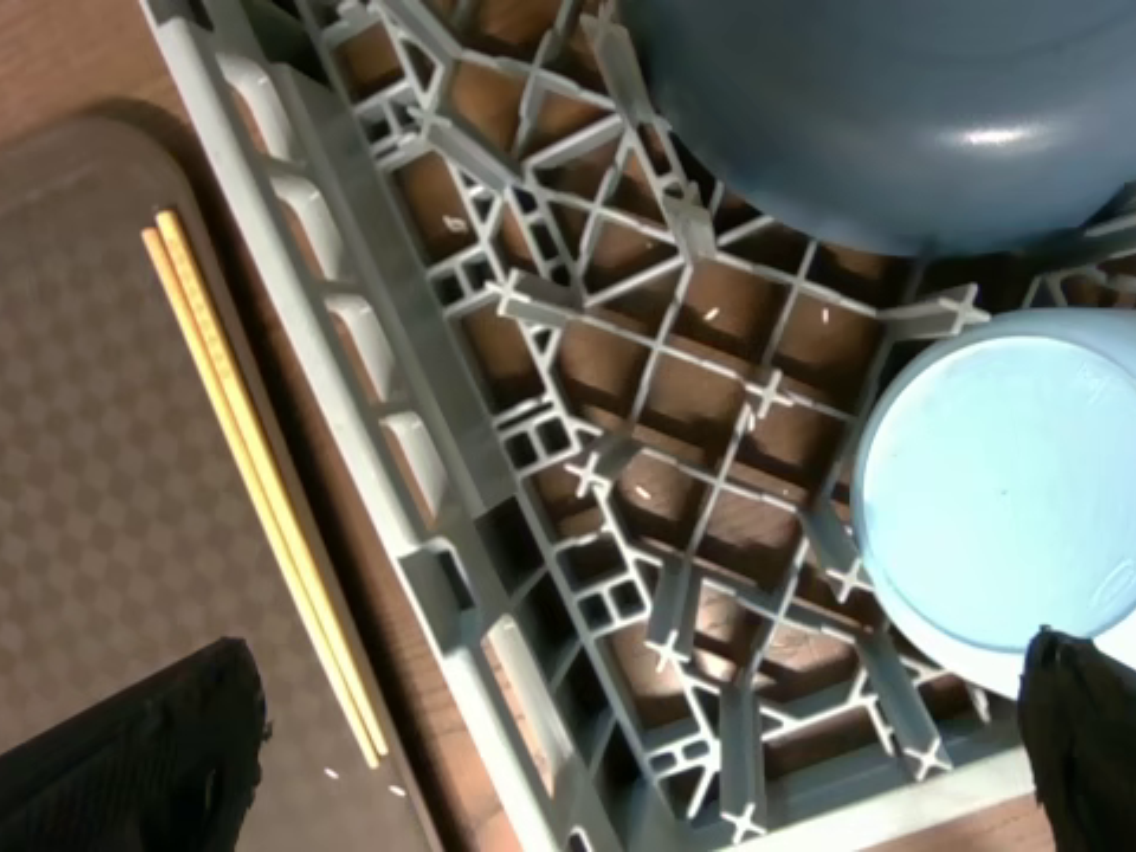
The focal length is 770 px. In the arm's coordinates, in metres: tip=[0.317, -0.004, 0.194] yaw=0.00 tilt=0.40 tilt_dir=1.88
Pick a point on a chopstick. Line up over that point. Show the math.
Chopstick: at (166, 244)
Going straight down, the gripper lands at: (695, 485)
Error right in the image ≈ -0.216 m
Error up in the image ≈ 0.096 m
Image right, in the arm's axes = (cos(yaw), sin(yaw)) = (cos(0.00), sin(0.00)) = (1.000, 0.000)
Image up, in the arm's axes = (-sin(yaw), cos(yaw)) = (0.000, 1.000)
Move = error right · image right + error up · image up = -0.216 · (1.000, 0.000) + 0.096 · (0.000, 1.000) = (-0.216, 0.096) m
Goal = tip + move = (0.317, -0.004) + (-0.216, 0.096) = (0.101, 0.092) m
Distance to move = √((-0.216)² + 0.096²) = 0.236 m
Lined up already (within 0.02 m)? 0.236 ≥ 0.02, so no
